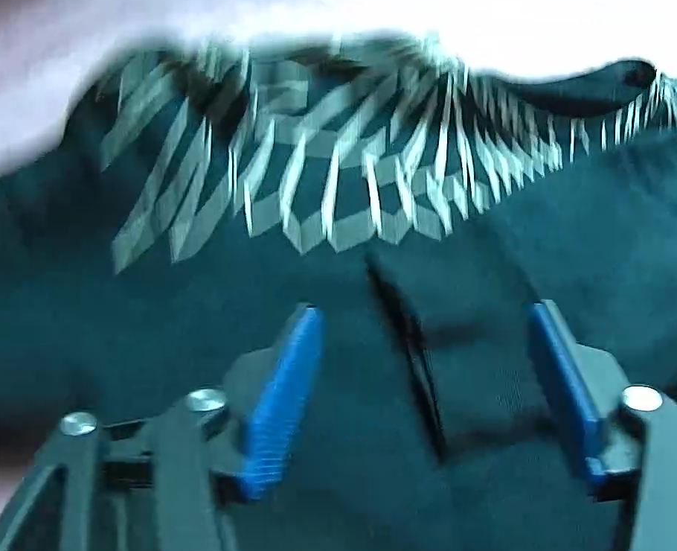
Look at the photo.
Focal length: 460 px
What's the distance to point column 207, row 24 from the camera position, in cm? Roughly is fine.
Roughly 30 cm.
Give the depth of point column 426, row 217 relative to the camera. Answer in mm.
Roughly 217 mm.
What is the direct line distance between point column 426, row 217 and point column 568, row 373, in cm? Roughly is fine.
Roughly 14 cm.
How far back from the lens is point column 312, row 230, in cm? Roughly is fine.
Roughly 21 cm.
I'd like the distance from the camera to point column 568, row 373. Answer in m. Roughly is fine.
Roughly 0.08 m.
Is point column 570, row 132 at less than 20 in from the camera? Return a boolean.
True
